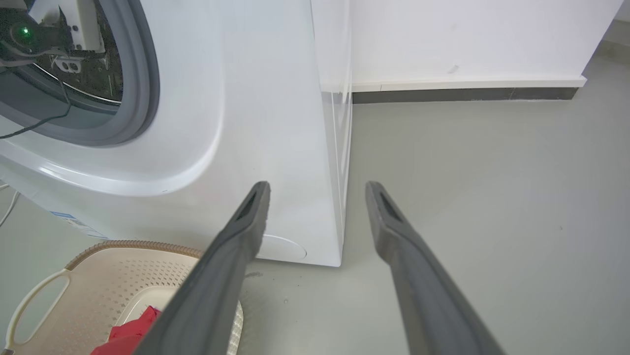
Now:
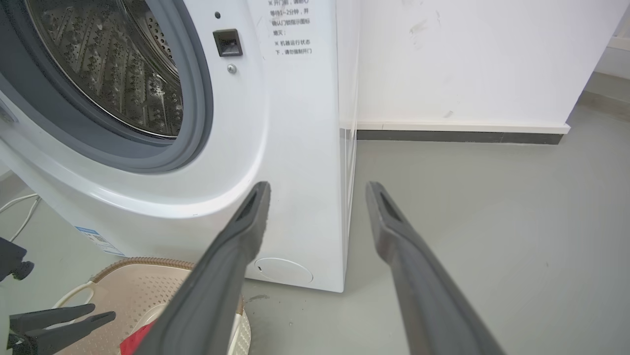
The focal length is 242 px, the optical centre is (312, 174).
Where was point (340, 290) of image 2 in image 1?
[337, 264]
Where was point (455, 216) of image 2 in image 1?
[460, 181]
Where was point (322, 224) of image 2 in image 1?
[308, 195]
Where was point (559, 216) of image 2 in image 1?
[574, 176]
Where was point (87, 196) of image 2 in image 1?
[48, 177]
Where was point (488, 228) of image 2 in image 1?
[496, 192]
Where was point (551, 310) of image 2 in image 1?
[565, 277]
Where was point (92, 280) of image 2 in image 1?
[66, 267]
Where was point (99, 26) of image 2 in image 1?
out of view
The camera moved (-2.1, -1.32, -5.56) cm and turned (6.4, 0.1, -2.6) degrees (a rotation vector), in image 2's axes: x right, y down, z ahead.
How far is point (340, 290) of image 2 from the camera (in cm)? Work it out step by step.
In image 1: (337, 264)
Lens distortion: small
Without the rotation = (337, 264) rotated by (-6.4, -0.1, 2.6) degrees = (333, 297)
Disparity in x = 333 - 340 = -7 px, too small to triangulate
Depth by eye ≈ 48.3 cm
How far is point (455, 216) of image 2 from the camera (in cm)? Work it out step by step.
In image 1: (460, 181)
Lens distortion: small
Without the rotation = (460, 181) rotated by (-6.4, -0.1, 2.6) degrees = (460, 215)
Disparity in x = 460 - 455 = 5 px, too small to triangulate
Depth by eye ≈ 62.9 cm
